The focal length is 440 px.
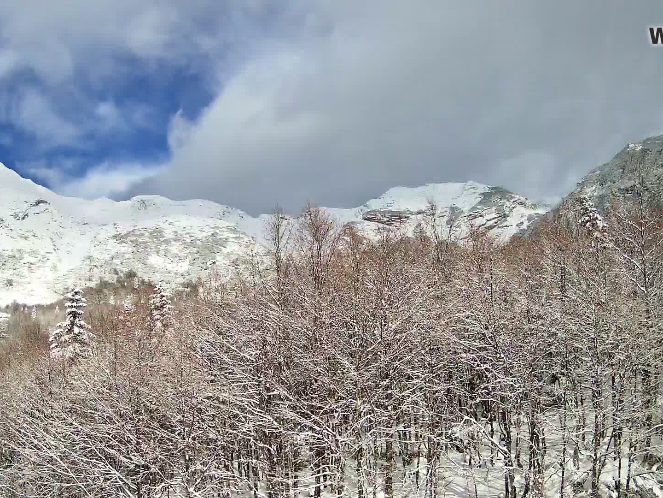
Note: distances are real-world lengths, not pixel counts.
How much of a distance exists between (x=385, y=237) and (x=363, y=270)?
417 inches

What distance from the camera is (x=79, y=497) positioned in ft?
57.4

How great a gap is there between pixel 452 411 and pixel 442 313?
413cm

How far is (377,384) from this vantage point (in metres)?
16.5

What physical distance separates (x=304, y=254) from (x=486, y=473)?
1367 centimetres

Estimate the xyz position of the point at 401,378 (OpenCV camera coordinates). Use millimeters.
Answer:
(2717, 5005, 17216)

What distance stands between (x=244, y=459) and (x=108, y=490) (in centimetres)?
521

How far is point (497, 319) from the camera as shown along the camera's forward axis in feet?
55.6

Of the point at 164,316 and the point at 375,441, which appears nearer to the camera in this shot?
the point at 375,441

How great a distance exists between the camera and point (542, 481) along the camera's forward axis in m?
14.8

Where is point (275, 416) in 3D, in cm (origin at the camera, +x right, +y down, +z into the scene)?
(-207, 617, 1640)

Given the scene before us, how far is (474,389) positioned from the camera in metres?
20.4

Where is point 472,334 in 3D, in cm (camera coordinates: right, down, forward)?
(598, 362, 1886)

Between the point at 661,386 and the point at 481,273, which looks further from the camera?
the point at 481,273

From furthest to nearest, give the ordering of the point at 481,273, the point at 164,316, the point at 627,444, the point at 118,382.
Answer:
the point at 164,316, the point at 481,273, the point at 118,382, the point at 627,444

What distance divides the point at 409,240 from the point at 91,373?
23721mm

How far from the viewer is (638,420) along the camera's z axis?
15228 mm

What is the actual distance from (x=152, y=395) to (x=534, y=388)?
47.6ft

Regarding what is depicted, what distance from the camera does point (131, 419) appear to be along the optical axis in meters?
17.5

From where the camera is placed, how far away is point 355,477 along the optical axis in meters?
14.3

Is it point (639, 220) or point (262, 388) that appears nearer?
point (262, 388)

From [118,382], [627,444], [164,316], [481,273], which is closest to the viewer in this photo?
[627,444]

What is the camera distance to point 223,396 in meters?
16.0
